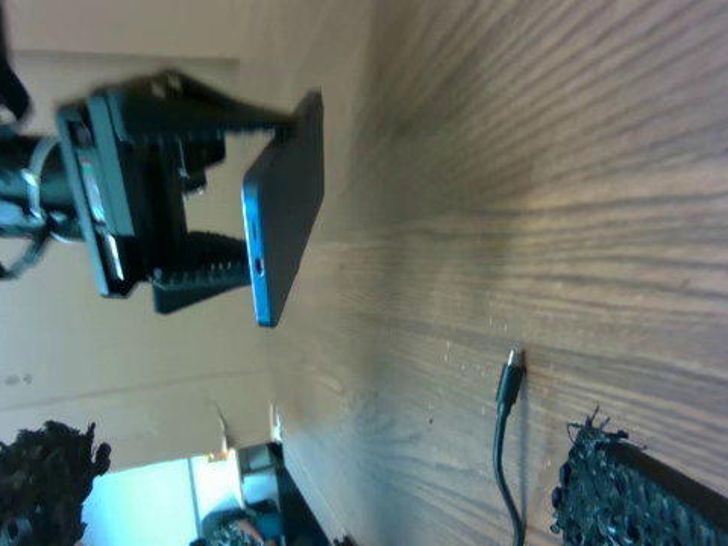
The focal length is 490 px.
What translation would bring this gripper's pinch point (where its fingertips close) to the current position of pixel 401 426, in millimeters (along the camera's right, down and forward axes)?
(36, 90, 307)

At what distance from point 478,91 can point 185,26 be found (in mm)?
735

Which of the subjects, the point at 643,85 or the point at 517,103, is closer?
the point at 643,85

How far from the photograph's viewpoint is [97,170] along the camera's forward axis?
212 mm

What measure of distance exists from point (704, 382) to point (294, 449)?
69.7cm

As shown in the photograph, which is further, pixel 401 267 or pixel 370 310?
pixel 370 310

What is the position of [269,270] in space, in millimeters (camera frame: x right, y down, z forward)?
(-40, -1, 205)

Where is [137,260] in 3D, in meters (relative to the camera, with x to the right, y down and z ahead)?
(-0.121, -0.007, 0.254)

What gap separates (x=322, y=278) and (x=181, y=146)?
28.2 centimetres

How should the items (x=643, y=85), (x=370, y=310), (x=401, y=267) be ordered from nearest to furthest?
(x=643, y=85)
(x=401, y=267)
(x=370, y=310)

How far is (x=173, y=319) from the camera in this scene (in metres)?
0.936

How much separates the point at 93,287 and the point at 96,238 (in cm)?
75.8

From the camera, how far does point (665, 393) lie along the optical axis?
187 mm

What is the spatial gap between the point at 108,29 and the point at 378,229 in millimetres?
703

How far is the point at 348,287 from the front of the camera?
478 mm

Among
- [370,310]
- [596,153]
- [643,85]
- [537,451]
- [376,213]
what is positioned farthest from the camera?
[370,310]

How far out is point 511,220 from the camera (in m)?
0.253

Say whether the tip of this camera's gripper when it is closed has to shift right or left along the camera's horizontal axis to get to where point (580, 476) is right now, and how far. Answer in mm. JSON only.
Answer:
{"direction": "right", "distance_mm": 46}

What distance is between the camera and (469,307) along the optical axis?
29.5 centimetres

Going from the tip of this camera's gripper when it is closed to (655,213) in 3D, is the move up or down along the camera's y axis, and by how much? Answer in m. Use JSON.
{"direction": "up", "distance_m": 0.056}

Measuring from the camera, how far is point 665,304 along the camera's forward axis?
0.601 feet

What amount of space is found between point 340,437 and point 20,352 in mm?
677

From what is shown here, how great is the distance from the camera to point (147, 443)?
3.135 ft

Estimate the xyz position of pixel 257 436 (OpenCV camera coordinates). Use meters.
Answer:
(-0.221, 0.335, 0.999)

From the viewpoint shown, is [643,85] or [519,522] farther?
[519,522]

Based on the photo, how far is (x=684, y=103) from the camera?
169mm

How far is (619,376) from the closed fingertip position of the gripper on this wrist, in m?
0.155
